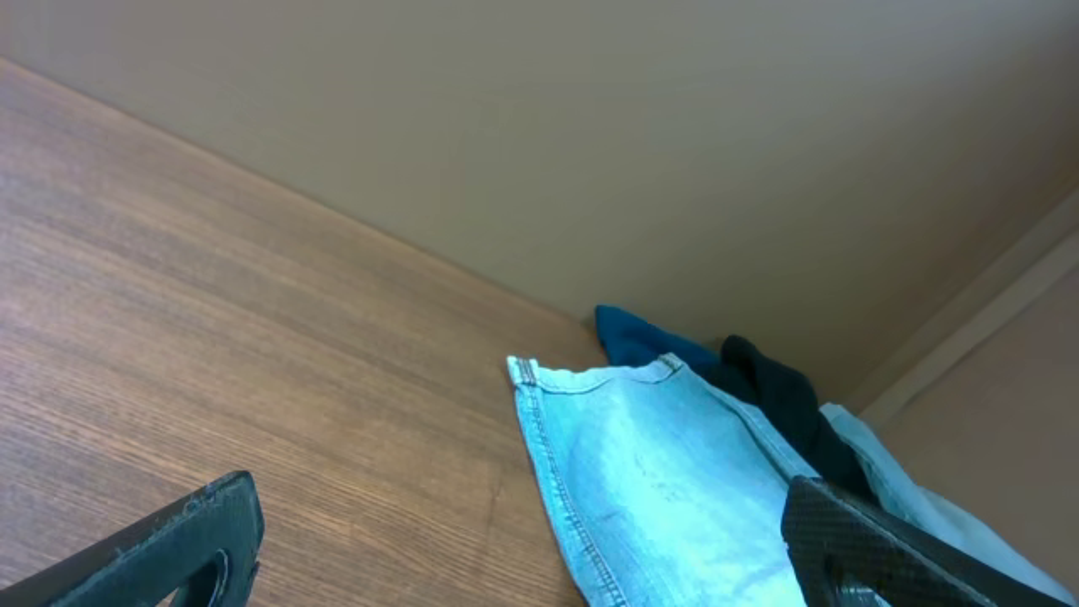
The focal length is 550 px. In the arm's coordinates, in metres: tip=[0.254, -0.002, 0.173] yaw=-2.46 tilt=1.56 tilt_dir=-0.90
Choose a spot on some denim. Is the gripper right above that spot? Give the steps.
Denim: pixel (665, 462)
Spot straight below the gripper: below the image
Gap right in the image: about 0.193 m
Gap up in the image: about 0.265 m
Image right, in the arm's axes = (cos(yaw), sin(yaw)) = (cos(-2.46), sin(-2.46)) = (-0.777, -0.630)
Image up, in the arm's axes = (-sin(yaw), cos(yaw)) = (0.630, -0.777)
Move = gap right * image right + gap up * image up = 0.193 * (-0.777, -0.630) + 0.265 * (0.630, -0.777) = (0.017, -0.327) m
Target = tip + move = (0.254, -0.002) + (0.017, -0.327) = (0.271, -0.329) m
Length of the move = sqrt(0.017^2 + (-0.327)^2) = 0.327 m
Lined up (within 0.02 m)? 0.327 >= 0.02, so no
